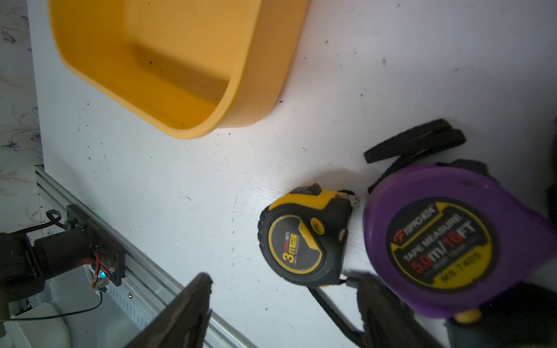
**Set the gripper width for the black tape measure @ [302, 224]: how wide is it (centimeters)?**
5.7 centimeters

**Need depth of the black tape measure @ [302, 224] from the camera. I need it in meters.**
0.119 meters

